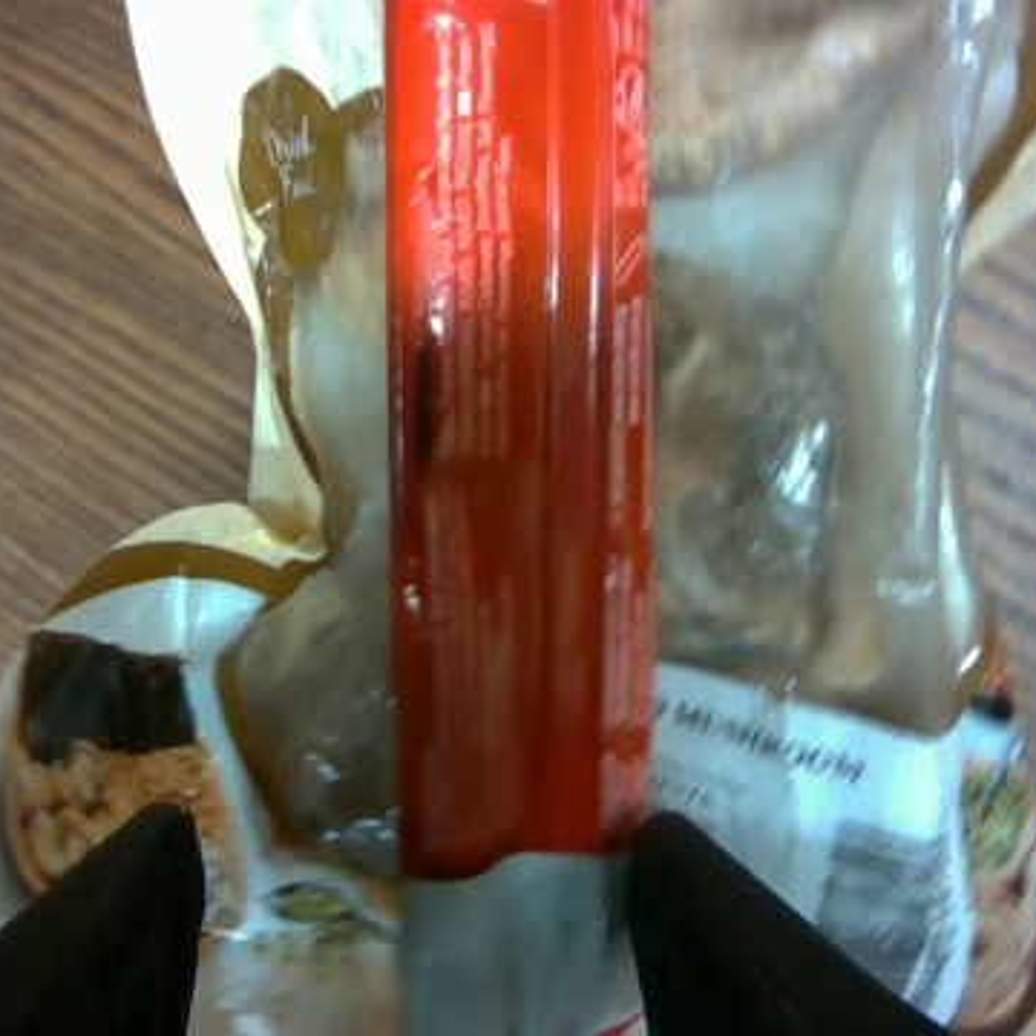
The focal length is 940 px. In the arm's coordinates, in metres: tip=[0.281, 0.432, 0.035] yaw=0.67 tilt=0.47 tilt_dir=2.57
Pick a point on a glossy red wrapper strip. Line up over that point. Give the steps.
Glossy red wrapper strip: pixel (519, 84)
Where the gripper would land: (421, 856)
Offset right in the picture ≈ 0.011 m
Offset up in the picture ≈ 0.073 m
Picture right, in the arm's axes = (cos(yaw), sin(yaw)) = (cos(0.67), sin(0.67)) = (0.784, 0.621)
Picture up, in the arm's axes = (-sin(yaw), cos(yaw)) = (-0.621, 0.784)
Move = offset right × picture right + offset up × picture up = 0.011 × (0.784, 0.621) + 0.073 × (-0.621, 0.784) = (-0.037, 0.064) m
Target = tip + move = (0.281, 0.432) + (-0.037, 0.064) = (0.244, 0.496) m
Distance to move = √((-0.037)² + 0.064²) = 0.074 m
Lined up to begin with (within 0.02 m)? 0.074 ≥ 0.02, so no
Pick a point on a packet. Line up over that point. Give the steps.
Packet: pixel (818, 128)
Where the gripper would land: (421, 856)
Offset right in the picture ≈ 0.041 m
Offset up in the picture ≈ 0.076 m
Picture right, in the arm's axes = (cos(yaw), sin(yaw)) = (cos(0.67), sin(0.67)) = (0.784, 0.621)
Picture up, in the arm's axes = (-sin(yaw), cos(yaw)) = (-0.621, 0.784)
Move = offset right × picture right + offset up × picture up = 0.041 × (0.784, 0.621) + 0.076 × (-0.621, 0.784) = (-0.015, 0.085) m
Target = tip + move = (0.281, 0.432) + (-0.015, 0.085) = (0.266, 0.517) m
Distance to move = √((-0.015)² + 0.085²) = 0.086 m
Lined up to begin with (within 0.02 m)? 0.086 ≥ 0.02, so no
